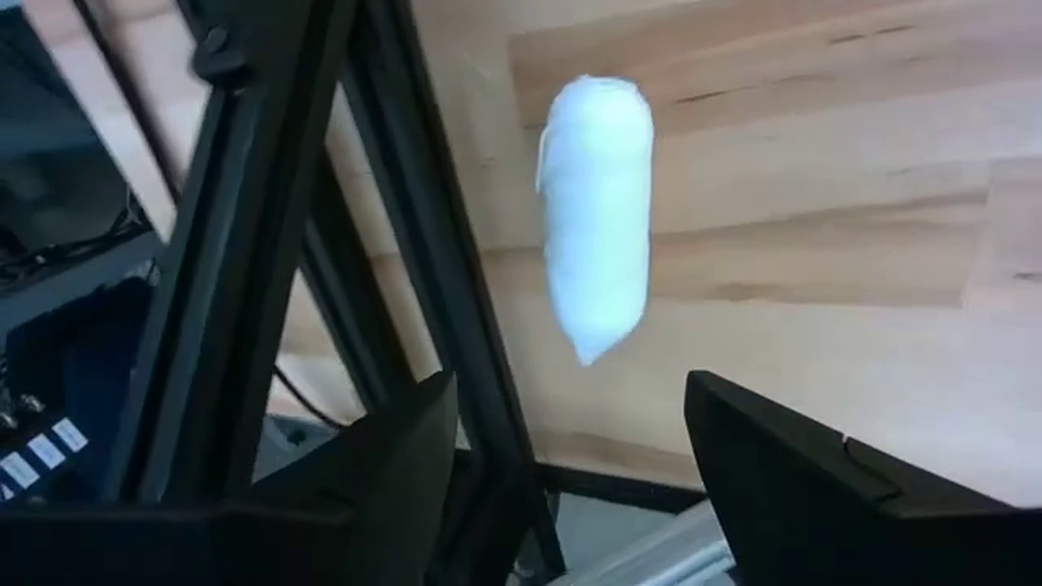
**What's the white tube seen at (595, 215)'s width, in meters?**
I'd put it at 0.030 m.

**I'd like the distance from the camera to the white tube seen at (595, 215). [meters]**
Estimated at 0.142 m.

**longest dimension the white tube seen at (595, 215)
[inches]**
I'd say 3.3 in.

